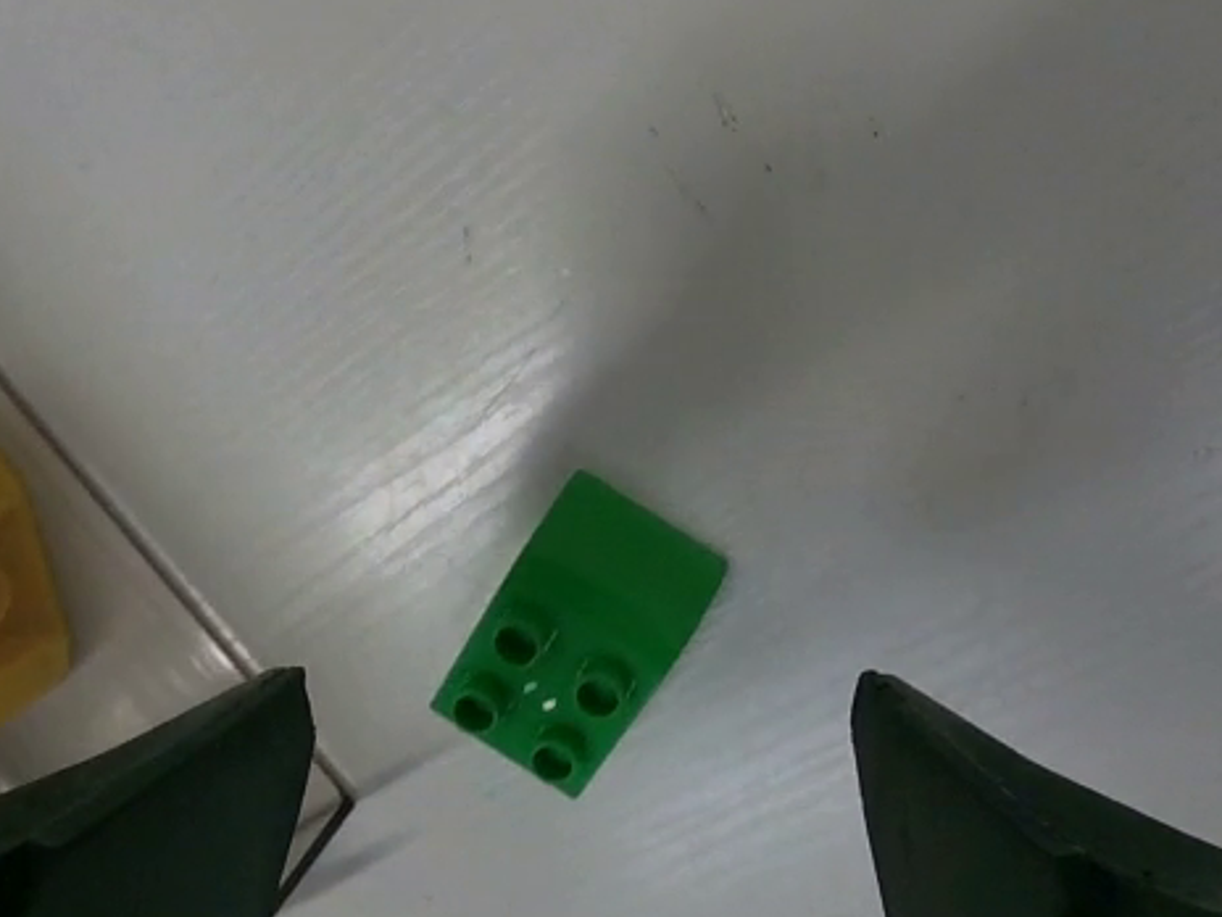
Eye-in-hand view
What is the depth value of the green lego at (604, 599)?
171 mm
What is the real-world size of the green lego at (604, 599) at its longest?
49 mm
How much is the width of the green lego at (604, 599)?
31 mm
